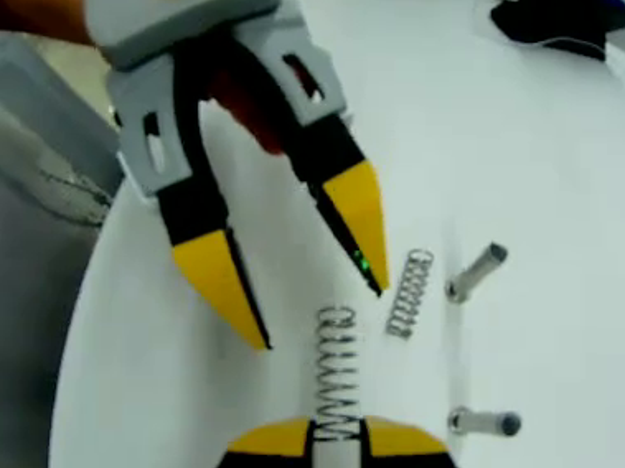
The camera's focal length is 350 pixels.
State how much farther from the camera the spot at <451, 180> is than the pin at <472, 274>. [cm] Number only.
7
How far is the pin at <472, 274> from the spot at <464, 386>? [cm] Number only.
7
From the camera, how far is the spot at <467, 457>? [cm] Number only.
15
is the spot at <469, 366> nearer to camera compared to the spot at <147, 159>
nope
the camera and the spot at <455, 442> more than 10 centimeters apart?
yep
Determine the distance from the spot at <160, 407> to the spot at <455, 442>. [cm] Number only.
17
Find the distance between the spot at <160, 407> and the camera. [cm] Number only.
17
